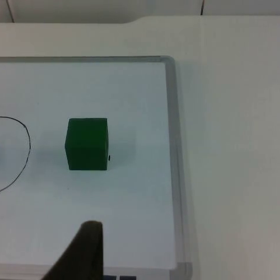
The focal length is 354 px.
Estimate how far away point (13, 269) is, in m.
0.382
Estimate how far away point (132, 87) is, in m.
0.561
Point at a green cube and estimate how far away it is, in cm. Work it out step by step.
Position in the image: (87, 144)
Opposite edges: (86, 118), (86, 170)
Size in pixels = 170 − 118 = 52 px
Actual size ≈ 6.6 cm
Depth = focal length × actual size / size in pixels = 354 × 6.6 / 52 = 44.9 cm
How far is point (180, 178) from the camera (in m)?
0.447
